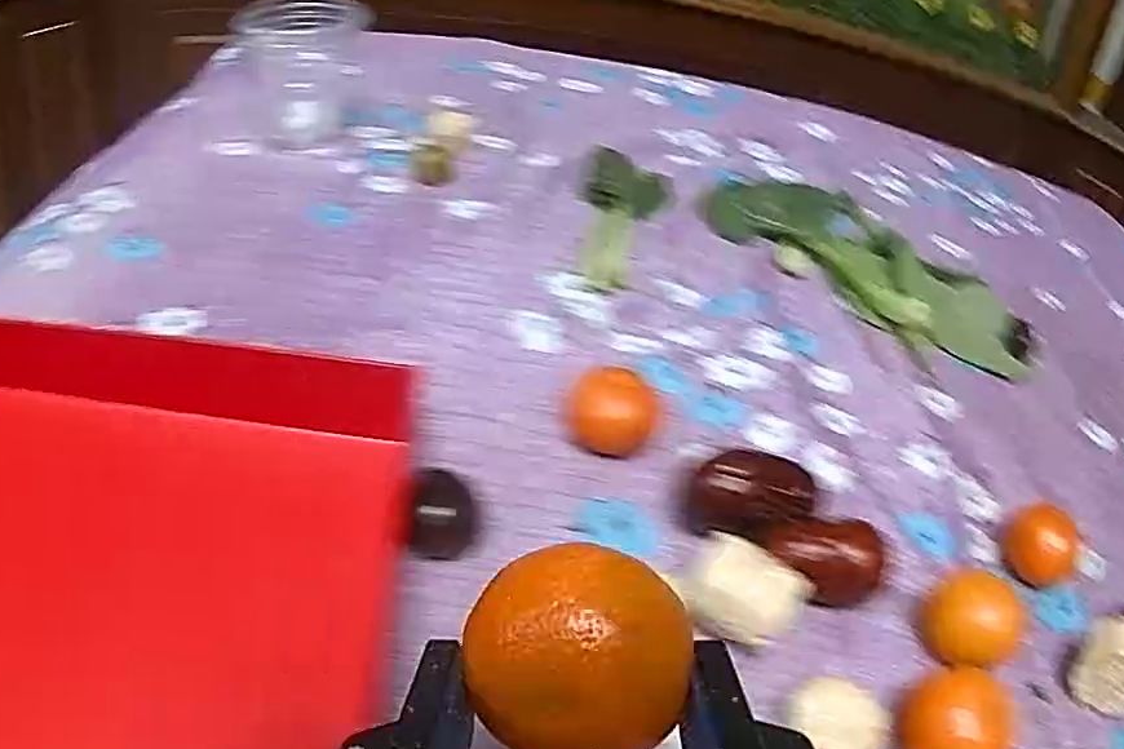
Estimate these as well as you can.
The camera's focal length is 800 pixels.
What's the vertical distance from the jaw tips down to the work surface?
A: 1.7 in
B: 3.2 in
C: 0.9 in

B

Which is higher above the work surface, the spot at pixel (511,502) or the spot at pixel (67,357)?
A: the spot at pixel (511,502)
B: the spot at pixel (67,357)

B

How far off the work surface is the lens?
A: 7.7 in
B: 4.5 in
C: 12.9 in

A

